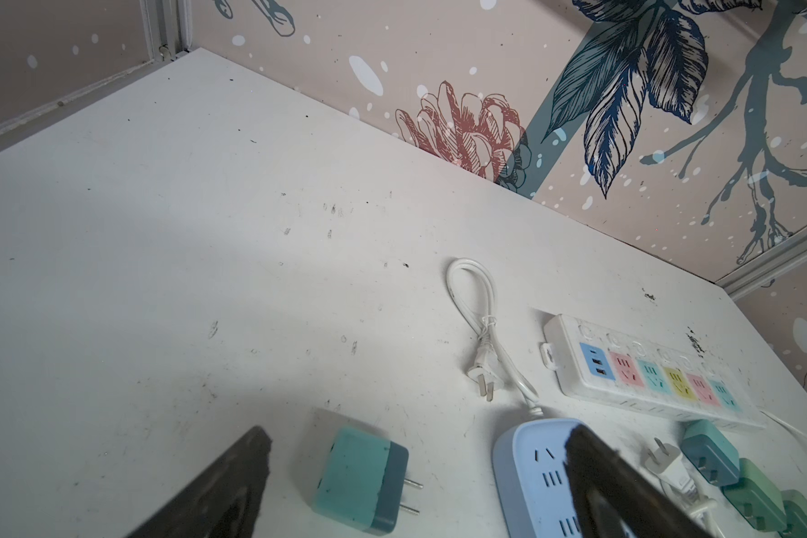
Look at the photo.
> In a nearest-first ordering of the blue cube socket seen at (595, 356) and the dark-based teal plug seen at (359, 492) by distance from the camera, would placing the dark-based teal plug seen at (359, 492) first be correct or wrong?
correct
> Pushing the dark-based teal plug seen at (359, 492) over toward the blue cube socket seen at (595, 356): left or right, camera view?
right
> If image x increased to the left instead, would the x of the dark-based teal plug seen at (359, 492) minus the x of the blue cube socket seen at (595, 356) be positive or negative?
positive
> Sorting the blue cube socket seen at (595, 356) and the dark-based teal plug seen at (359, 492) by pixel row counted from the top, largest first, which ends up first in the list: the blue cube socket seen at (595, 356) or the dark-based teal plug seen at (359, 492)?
the dark-based teal plug
